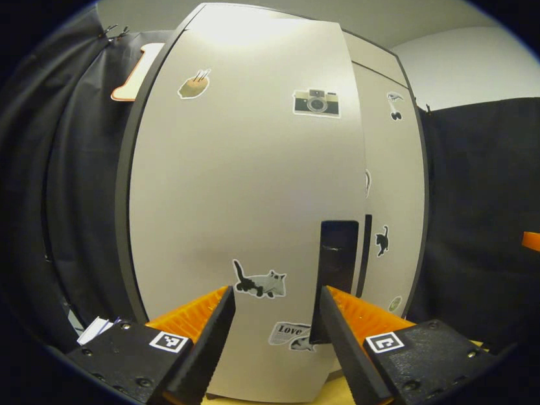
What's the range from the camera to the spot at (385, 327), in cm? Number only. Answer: 7.4
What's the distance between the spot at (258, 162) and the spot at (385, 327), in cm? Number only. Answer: 17.1
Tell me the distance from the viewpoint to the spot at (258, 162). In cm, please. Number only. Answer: 18.3
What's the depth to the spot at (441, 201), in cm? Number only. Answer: 74.3
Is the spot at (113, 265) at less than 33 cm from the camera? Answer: no
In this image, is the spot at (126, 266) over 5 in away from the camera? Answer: yes
